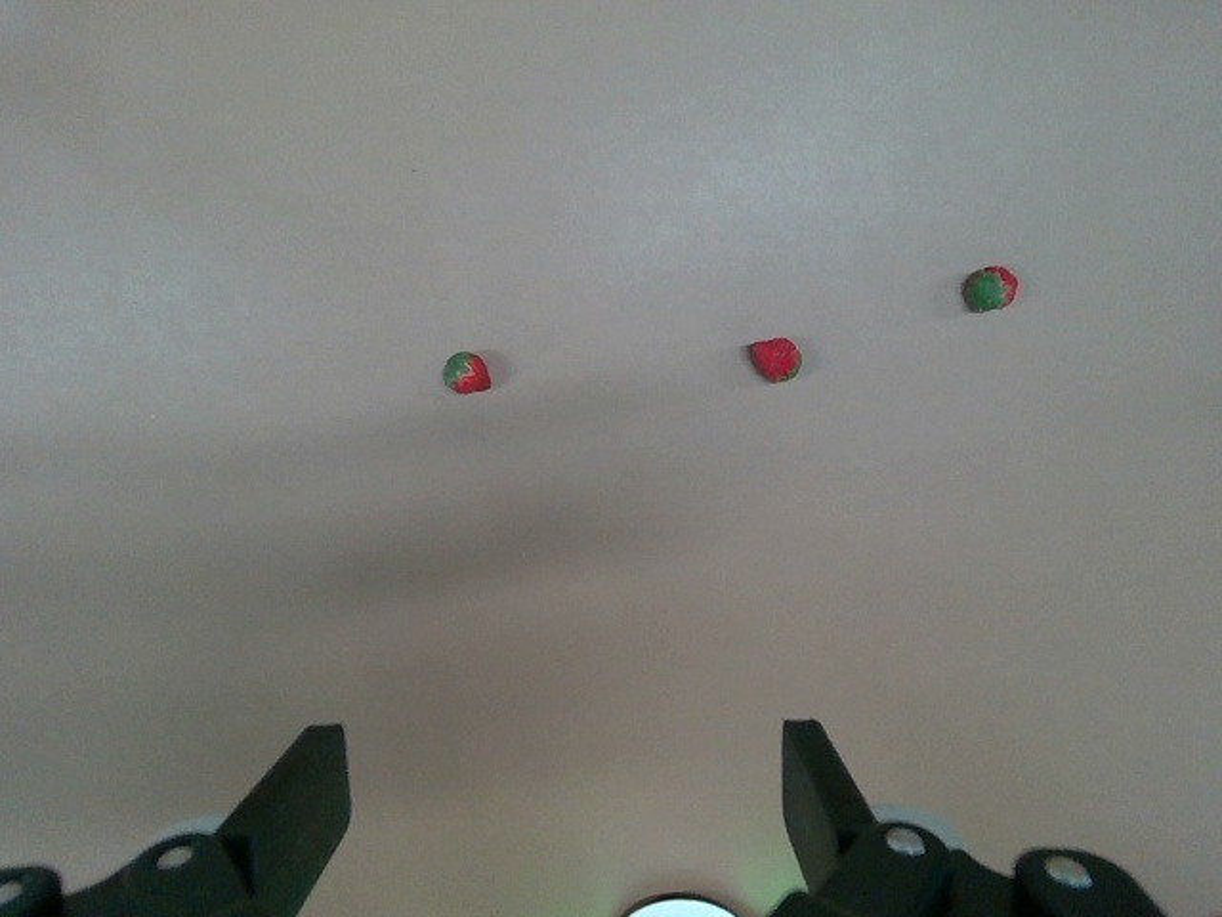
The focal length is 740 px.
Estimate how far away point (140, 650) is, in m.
0.653
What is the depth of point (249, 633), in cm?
64.4
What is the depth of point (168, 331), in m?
0.583
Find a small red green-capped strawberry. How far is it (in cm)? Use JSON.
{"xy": [778, 358], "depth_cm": 55.3}
